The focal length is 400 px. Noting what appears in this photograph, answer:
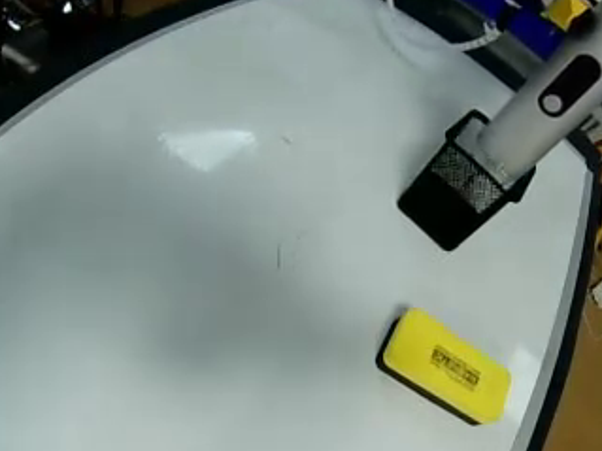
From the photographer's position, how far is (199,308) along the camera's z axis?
0.897ft

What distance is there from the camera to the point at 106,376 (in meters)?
0.231

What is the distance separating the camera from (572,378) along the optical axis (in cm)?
126.3

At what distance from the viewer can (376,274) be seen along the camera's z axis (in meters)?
0.325

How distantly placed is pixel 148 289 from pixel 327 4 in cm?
52.7

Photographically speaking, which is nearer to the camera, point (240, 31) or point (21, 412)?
point (21, 412)

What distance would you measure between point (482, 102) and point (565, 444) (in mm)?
1351

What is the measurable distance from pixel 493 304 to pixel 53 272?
0.383 meters

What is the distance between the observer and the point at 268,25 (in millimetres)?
496

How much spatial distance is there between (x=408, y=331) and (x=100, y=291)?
9.00 inches

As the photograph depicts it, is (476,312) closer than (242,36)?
Yes

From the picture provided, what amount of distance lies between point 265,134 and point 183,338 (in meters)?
0.208

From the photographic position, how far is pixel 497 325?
1.083ft

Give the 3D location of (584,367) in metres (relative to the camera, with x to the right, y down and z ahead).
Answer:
(1.212, 0.549, 1.309)

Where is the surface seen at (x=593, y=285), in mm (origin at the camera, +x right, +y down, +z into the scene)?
(1435, 224, 1568)

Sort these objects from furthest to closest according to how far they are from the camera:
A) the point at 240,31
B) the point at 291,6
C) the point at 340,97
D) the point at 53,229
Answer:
the point at 291,6, the point at 240,31, the point at 340,97, the point at 53,229

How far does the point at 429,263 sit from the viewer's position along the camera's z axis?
0.347m

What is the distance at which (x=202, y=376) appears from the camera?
0.814 feet

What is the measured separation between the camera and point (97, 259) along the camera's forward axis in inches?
10.79

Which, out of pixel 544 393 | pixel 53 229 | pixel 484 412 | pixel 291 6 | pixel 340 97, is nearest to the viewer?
pixel 484 412

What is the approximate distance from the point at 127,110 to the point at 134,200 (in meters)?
0.114

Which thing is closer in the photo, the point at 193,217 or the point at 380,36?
the point at 193,217

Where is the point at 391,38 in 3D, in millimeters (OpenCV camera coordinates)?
(129, -299, 565)
